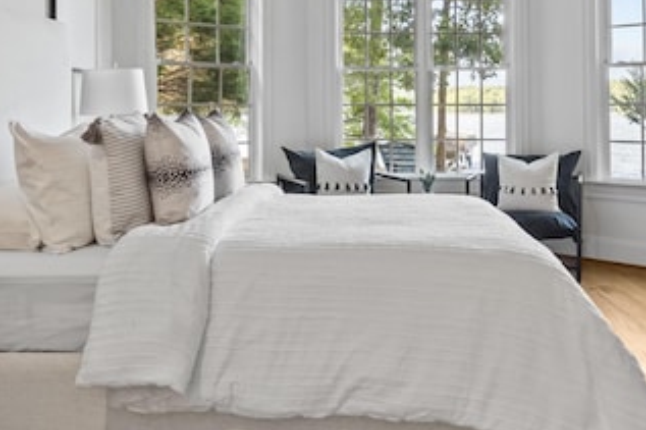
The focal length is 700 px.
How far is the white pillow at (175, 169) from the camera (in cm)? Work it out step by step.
Endpoints: (159, 114), (171, 224)
Real size: about 36.6 cm
Apparent size = sqrt((171 - 159)^2 + (224 - 114)^2) = 111 px
Distance from the camera = focal length * real size / apparent size = 700 * 36.6 / 111 = 230.8 cm
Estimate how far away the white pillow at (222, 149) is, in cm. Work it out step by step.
Endpoints: (215, 110), (232, 194)
Real size: about 36.0 cm
Apparent size = sqrt((232 - 215)^2 + (194 - 110)^2) = 86 px
Distance from the camera = focal length * real size / apparent size = 700 * 36.0 / 86 = 293.0 cm
